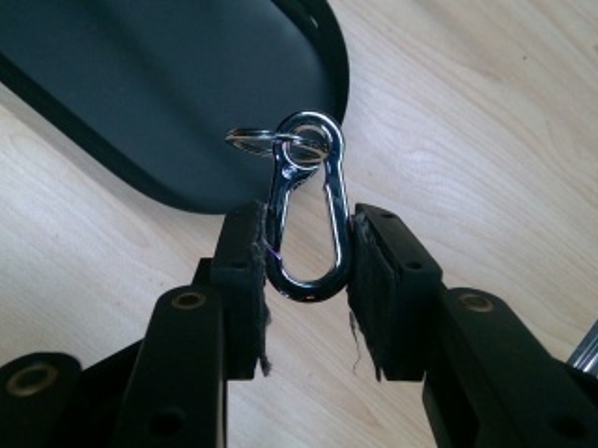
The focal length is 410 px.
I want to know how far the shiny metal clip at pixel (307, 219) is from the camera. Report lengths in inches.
About 10.4 inches from the camera.
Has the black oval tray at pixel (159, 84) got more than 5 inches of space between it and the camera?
Yes.
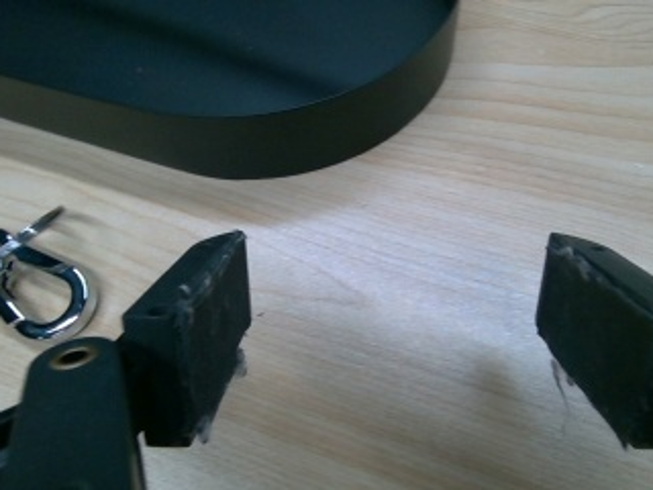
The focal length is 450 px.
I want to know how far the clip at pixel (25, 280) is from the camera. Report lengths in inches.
About 5.8 inches from the camera.
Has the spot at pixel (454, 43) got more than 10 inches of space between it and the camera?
No.
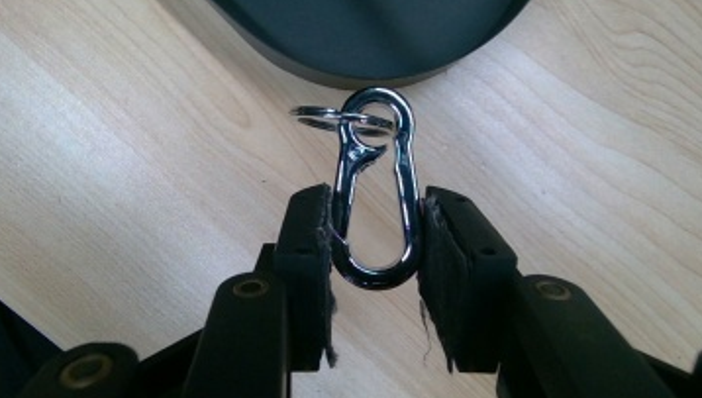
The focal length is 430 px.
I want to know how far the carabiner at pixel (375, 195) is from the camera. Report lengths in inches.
About 7.9 inches from the camera.
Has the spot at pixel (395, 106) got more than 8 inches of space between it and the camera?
No.
